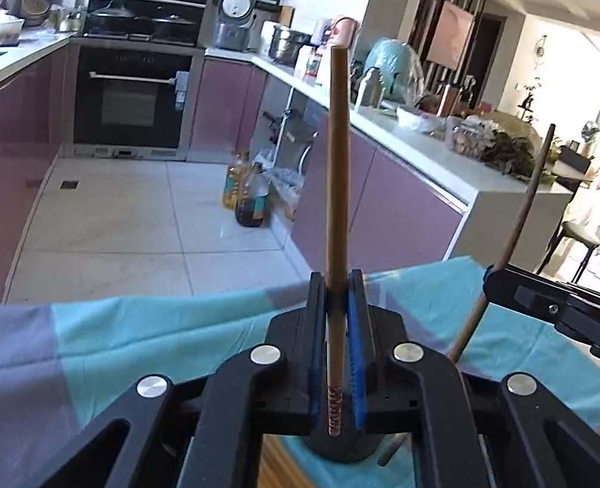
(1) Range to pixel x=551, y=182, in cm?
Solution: Somewhere near 105.2cm.
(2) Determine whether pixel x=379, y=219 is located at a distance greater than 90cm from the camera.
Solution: Yep.
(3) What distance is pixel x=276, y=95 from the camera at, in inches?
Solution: It's about 77.5in away.
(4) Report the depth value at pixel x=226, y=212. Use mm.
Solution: The camera is 2078mm from pixel x=226, y=212.
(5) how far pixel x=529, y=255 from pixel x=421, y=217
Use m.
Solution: Best guess: 0.504m.
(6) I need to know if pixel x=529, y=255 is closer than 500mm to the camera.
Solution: Nope.
